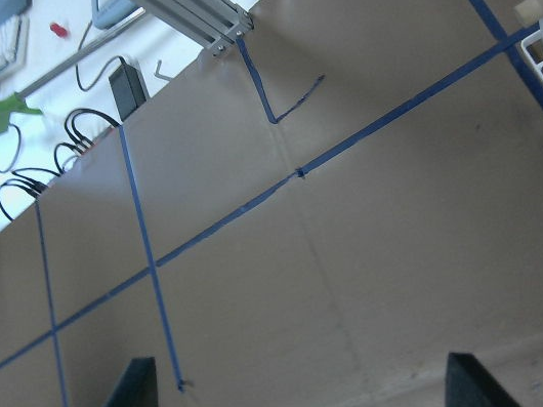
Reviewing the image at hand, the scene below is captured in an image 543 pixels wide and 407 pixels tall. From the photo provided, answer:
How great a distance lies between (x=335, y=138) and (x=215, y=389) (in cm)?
31.5

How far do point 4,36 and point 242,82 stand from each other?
843 millimetres

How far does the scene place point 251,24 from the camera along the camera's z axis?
597mm

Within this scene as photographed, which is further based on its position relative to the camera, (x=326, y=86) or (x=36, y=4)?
(x=36, y=4)

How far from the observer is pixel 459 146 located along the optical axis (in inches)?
17.27

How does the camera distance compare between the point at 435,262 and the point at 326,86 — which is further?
the point at 326,86

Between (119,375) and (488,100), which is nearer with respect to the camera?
(488,100)

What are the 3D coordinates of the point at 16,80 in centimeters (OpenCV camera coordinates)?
(-60.2, -29.1, 110.9)

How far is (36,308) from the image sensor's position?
788mm

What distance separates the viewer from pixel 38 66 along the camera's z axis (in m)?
1.059

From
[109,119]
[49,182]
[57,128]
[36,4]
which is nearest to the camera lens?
[109,119]

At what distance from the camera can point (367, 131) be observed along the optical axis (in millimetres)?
494

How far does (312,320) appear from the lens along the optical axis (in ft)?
1.622

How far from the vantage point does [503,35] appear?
0.432 metres

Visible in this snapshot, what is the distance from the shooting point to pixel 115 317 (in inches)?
26.37

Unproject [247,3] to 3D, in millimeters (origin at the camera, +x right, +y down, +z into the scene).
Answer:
(-37, -306, 723)

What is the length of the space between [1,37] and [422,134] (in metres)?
1.105

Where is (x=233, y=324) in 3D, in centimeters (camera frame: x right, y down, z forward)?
(-4.4, 13.9, 55.1)

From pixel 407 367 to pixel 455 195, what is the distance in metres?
0.161

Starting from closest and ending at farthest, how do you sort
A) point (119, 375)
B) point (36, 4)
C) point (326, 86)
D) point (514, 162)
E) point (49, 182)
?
1. point (514, 162)
2. point (326, 86)
3. point (119, 375)
4. point (49, 182)
5. point (36, 4)

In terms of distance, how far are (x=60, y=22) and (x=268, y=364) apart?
35.44 inches

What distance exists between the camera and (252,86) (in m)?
0.591

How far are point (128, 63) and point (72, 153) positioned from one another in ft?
0.641
